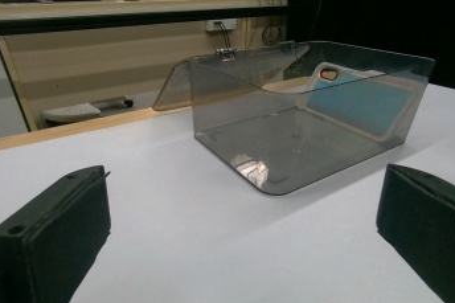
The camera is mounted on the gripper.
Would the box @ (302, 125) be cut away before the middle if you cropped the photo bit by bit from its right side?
yes
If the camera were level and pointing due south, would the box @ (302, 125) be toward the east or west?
west
